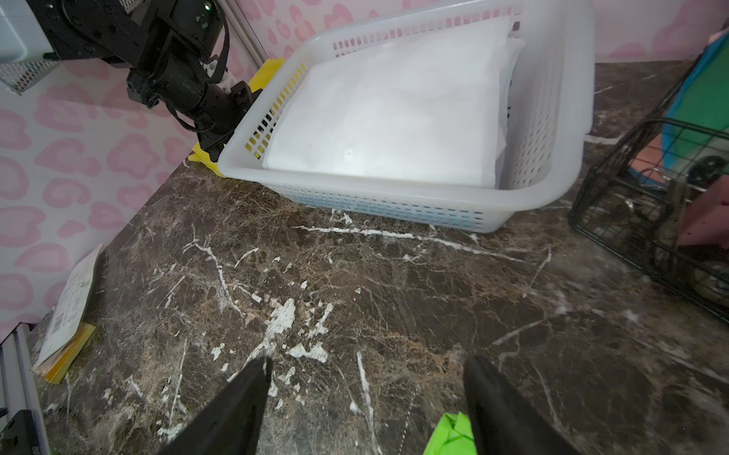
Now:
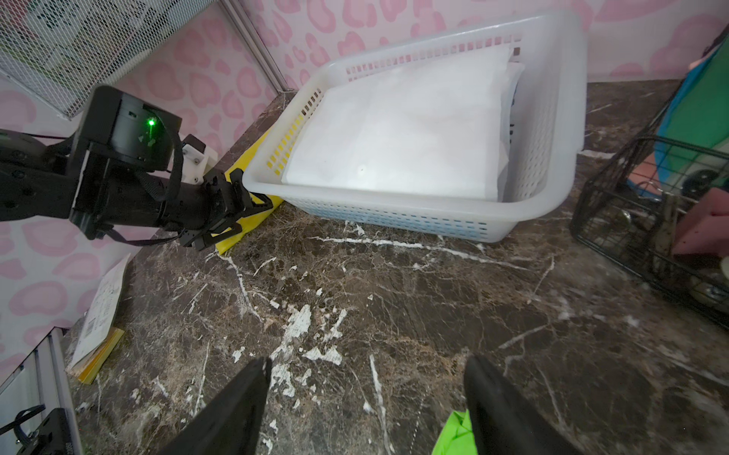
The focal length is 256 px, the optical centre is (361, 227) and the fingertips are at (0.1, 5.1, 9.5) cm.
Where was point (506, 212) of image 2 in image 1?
[504, 201]
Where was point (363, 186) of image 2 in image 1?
[351, 172]
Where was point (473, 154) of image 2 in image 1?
[469, 137]
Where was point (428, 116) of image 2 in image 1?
[420, 95]
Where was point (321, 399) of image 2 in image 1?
[305, 399]
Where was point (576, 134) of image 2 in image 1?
[584, 116]
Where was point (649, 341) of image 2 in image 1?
[648, 336]
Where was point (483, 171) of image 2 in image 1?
[480, 156]
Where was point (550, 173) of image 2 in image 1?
[554, 158]
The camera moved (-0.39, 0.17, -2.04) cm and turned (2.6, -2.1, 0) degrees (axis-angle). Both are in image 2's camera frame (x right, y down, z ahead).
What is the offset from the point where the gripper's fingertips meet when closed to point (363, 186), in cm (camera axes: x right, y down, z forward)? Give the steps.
Match in image 1: (351, 172)
Lens distortion: small
Corrected for the turn = (351, 172) rotated by (-2.6, 2.1, 0) degrees = (360, 184)
Disparity in x = 360 - 363 = -3 px, too small to triangulate
Depth ≈ 28.7 cm
Right of the camera ≈ 0.3 cm
Down from the camera ≈ -4.3 cm
Offset = (right, down, depth) - fingertips = (0.3, -4.3, 28.7) - (0.1, 5.1, 9.5) = (0.2, -9.4, 19.2) cm
Between the fingers? no
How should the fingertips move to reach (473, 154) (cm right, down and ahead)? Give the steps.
Match in image 1: (469, 137)
Lens distortion: small
Corrected for the turn = (469, 137) rotated by (-2.6, 2.1, 0) degrees = (479, 149)
Disparity in x = 479 - 473 = 6 px, too small to triangulate
Depth ≈ 24.4 cm
Right of the camera ≈ 10.7 cm
Down from the camera ≈ -6.6 cm
Offset = (right, down, depth) - fingertips = (10.7, -6.6, 24.4) - (0.1, 5.1, 9.5) = (10.6, -11.7, 14.9) cm
Between the fingers? no
